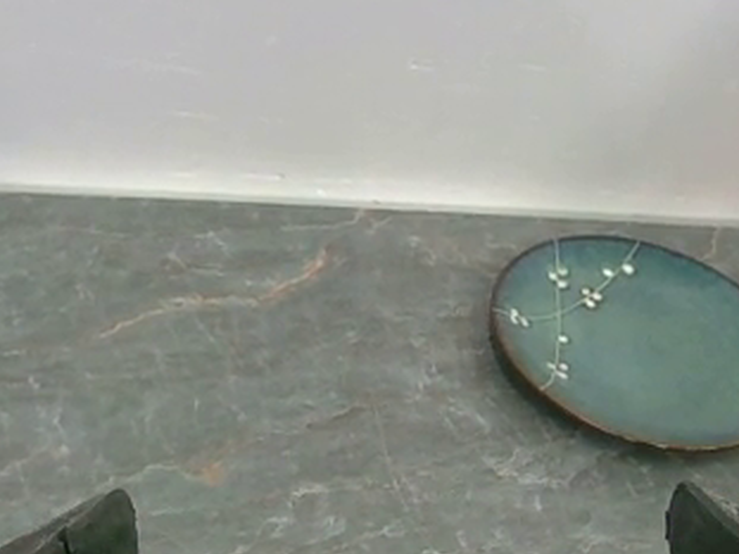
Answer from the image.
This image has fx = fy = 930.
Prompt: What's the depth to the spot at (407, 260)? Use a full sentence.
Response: The photo places the spot at (407, 260) at a depth of 69.5 cm.

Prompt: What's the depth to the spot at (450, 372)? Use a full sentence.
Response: The photo places the spot at (450, 372) at a depth of 60.6 cm.

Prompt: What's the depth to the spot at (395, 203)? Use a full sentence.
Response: The photo places the spot at (395, 203) at a depth of 76.8 cm.

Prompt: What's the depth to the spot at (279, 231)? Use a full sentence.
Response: The photo places the spot at (279, 231) at a depth of 70.1 cm.

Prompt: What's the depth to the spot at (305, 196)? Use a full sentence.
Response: The photo places the spot at (305, 196) at a depth of 74.8 cm.

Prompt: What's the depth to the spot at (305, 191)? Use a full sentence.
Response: The photo places the spot at (305, 191) at a depth of 75.3 cm.

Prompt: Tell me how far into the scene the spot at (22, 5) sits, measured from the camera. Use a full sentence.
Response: The spot at (22, 5) has a depth from the camera of 65.9 cm.

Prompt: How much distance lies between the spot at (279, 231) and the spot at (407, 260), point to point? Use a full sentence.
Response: The distance of the spot at (279, 231) from the spot at (407, 260) is about 9.7 cm.

